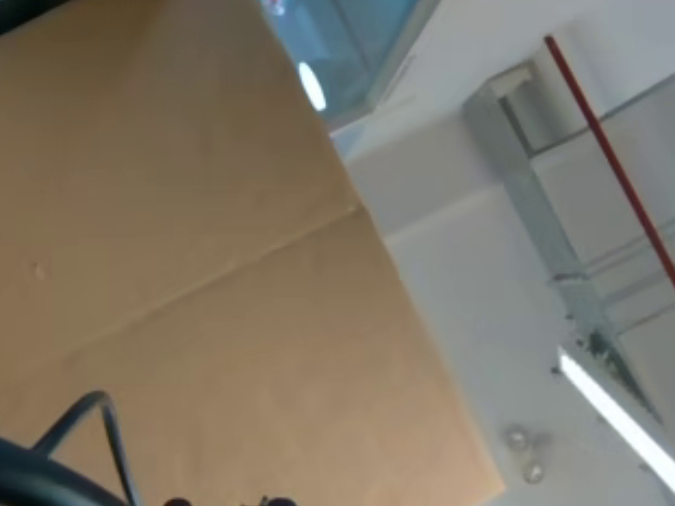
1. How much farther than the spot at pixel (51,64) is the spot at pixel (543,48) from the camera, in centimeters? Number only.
223.6
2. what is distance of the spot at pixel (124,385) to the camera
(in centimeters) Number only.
86.4
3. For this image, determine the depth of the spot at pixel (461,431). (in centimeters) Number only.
91.9
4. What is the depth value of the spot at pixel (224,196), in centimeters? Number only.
89.4
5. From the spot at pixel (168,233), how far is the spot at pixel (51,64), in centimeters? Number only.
26.7
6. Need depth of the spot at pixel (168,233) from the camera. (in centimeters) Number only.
88.2
